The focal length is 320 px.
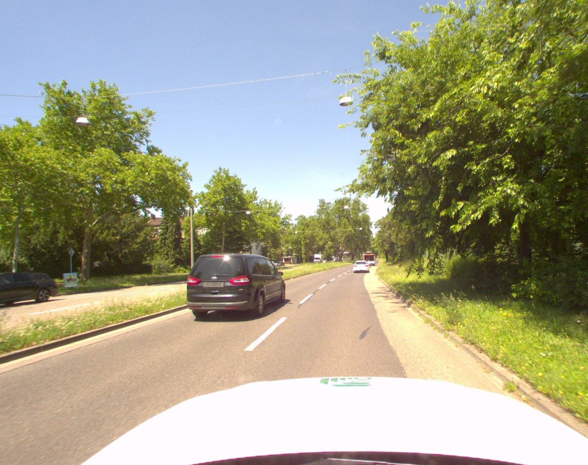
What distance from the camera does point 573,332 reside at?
15.0 feet

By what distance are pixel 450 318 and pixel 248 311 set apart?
460 cm

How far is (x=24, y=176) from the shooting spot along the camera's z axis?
2292cm

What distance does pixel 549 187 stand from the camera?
6474 mm

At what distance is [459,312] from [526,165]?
14.9 ft

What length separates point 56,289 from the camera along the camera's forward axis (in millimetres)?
17613

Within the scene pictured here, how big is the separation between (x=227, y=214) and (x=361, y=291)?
31.5 metres

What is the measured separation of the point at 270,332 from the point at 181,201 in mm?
22512

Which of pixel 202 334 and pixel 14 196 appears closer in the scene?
pixel 202 334

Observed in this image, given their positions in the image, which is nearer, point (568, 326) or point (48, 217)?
point (568, 326)

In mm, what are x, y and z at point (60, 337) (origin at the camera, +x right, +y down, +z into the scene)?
(-4294, 1965, 6693)

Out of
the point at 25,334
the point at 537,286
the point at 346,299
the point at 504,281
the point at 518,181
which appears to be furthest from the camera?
the point at 346,299

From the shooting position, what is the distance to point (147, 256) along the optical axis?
4772 centimetres

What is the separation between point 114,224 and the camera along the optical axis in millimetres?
42544

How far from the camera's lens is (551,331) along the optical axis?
4675 mm

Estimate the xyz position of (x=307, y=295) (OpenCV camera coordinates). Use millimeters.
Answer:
(693, 2771, 14456)

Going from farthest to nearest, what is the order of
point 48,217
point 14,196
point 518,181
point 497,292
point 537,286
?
point 48,217
point 14,196
point 497,292
point 518,181
point 537,286

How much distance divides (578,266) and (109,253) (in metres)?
48.0

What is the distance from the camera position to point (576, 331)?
15.7ft

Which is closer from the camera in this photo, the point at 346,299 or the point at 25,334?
the point at 25,334

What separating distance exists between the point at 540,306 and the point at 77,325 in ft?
34.2

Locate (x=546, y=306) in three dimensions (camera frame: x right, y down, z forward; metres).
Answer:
(6.20, 1.77, 7.02)

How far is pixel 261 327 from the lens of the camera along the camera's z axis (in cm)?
742
